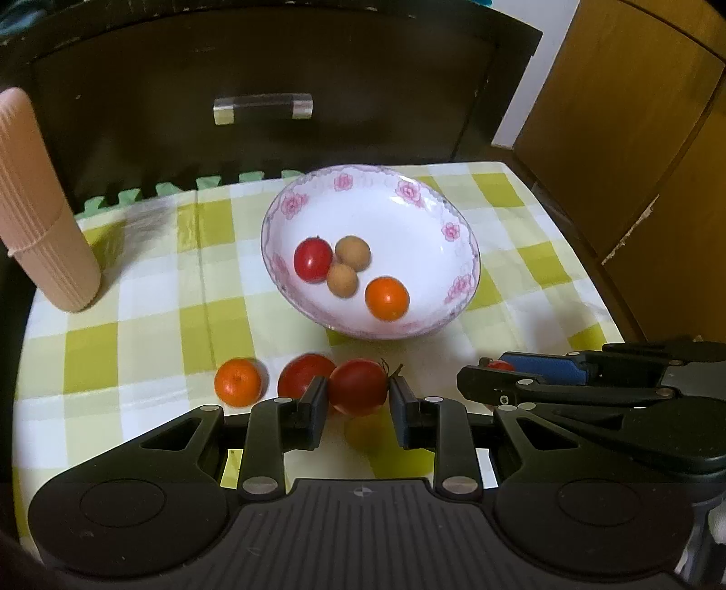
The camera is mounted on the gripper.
depth of the spot at pixel [520, 214]
366 mm
Tell me how far into the scene the spot at pixel [245, 181] sits, measured from the camera.
320 mm
I need to know: is the spot at pixel [350, 327] nearer the camera than the spot at pixel [392, 176] is? Reply YES or NO.
YES
What's the distance from my viewpoint to the spot at pixel [417, 272]?
292 mm
What's the depth of the spot at pixel [615, 228] in this frame?
594 mm
Would you say the spot at pixel [609, 80] lies more than 300 mm from where the camera is? Reply YES or NO.
YES
distance the spot at pixel [615, 228] and the spot at pixel [392, 176]
611 mm
